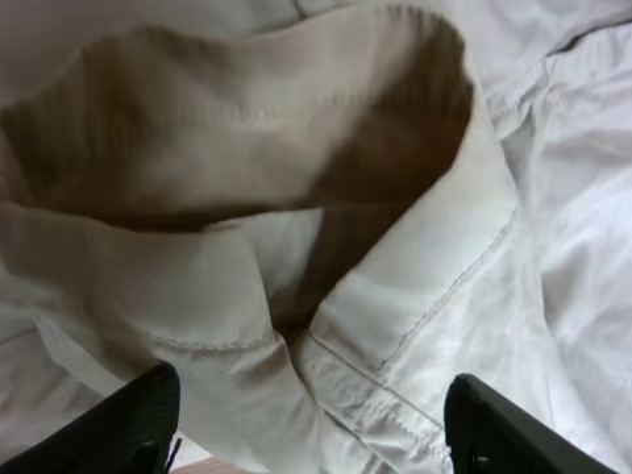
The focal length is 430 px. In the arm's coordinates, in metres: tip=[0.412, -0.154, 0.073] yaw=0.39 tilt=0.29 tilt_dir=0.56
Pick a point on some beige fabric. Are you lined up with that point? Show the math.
Beige fabric: pixel (245, 192)
Where the gripper would land: (260, 258)
Gap right in the picture ≈ -0.003 m
Gap up in the picture ≈ 0.023 m
Picture right, in the arm's axes = (cos(yaw), sin(yaw)) = (cos(0.39), sin(0.39)) = (0.925, 0.380)
Picture up, in the arm's axes = (-sin(yaw), cos(yaw)) = (-0.380, 0.925)
Move = gap right × picture right + gap up × picture up = -0.003 × (0.925, 0.380) + 0.023 × (-0.380, 0.925) = (-0.012, 0.020) m
New position = tip + move = (0.412, -0.154) + (-0.012, 0.020) = (0.400, -0.134) m
Distance to move = √((-0.012)² + 0.020²) = 0.023 m
Lined up (within 0.02 m)? 0.023 ≥ 0.02, so no
